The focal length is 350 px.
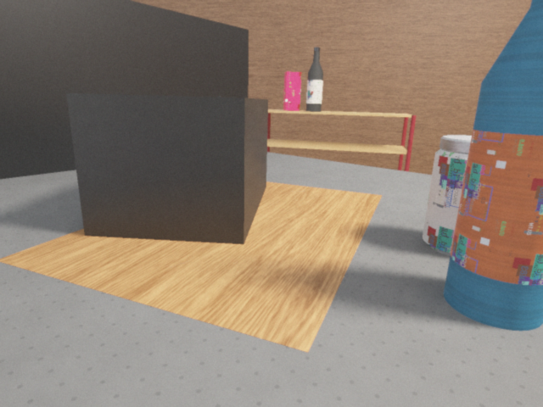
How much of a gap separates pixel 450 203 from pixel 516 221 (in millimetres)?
140

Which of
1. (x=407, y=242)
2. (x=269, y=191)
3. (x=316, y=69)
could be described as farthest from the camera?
(x=316, y=69)

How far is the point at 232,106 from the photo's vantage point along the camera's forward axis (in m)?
0.385

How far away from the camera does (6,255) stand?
0.383 m

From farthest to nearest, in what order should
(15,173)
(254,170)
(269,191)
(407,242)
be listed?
(15,173)
(269,191)
(254,170)
(407,242)

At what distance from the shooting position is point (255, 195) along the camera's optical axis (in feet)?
1.746

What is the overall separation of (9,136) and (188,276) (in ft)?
2.038

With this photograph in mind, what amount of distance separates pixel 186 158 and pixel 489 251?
0.309 m

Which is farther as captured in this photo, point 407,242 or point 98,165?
point 407,242

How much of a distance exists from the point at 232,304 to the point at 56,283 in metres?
0.169

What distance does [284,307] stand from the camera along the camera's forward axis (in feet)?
0.986

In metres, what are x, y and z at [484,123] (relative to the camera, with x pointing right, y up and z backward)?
(0.160, 0.060, -0.267)

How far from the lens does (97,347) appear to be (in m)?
0.247

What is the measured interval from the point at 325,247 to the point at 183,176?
187 mm

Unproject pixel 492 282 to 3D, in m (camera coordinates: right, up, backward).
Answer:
(0.171, -0.061, -0.275)

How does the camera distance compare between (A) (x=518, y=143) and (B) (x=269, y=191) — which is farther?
(B) (x=269, y=191)

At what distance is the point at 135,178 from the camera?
416 millimetres

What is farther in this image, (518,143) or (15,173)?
(15,173)

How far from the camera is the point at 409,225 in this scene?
515 millimetres

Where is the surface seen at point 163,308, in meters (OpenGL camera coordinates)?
(-0.090, -0.087, -0.294)

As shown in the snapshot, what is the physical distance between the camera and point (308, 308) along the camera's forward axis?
0.300 meters

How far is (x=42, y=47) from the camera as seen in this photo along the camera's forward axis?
0.736 m

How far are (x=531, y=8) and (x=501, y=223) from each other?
0.153 meters
